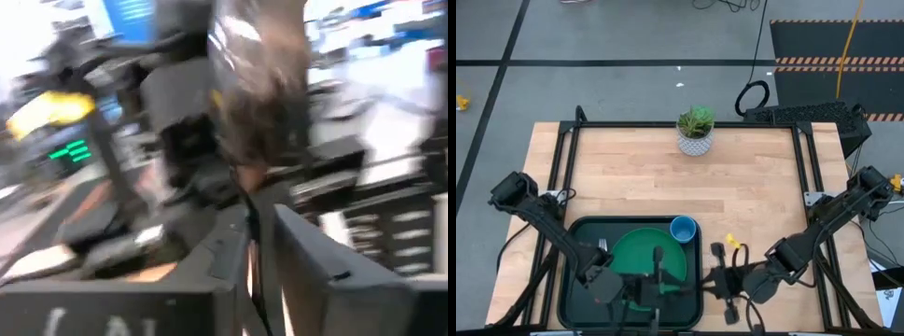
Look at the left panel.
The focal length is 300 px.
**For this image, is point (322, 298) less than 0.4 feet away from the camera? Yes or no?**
yes

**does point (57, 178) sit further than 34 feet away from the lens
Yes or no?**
no

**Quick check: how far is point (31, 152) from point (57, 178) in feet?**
1.6

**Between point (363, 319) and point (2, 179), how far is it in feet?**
16.1

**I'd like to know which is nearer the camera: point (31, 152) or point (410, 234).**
point (410, 234)

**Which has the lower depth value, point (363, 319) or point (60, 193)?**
point (363, 319)

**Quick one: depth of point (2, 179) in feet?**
13.1

